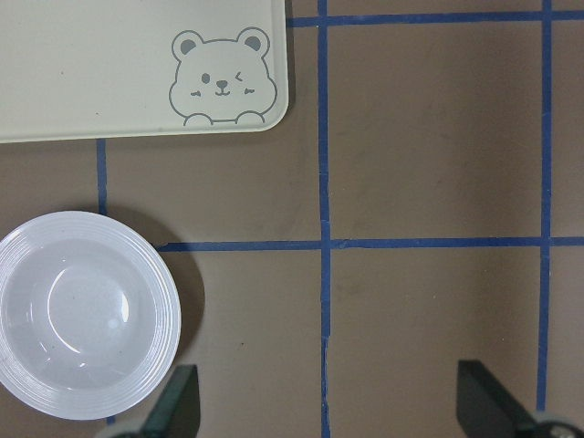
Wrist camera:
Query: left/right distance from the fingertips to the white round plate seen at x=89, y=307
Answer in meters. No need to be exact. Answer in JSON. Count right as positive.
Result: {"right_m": -0.24}
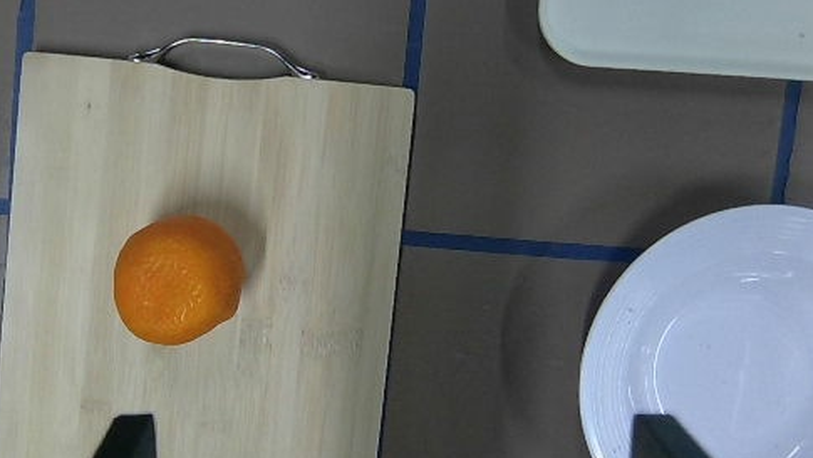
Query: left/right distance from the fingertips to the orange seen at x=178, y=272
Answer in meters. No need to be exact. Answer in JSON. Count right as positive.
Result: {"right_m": -0.09}
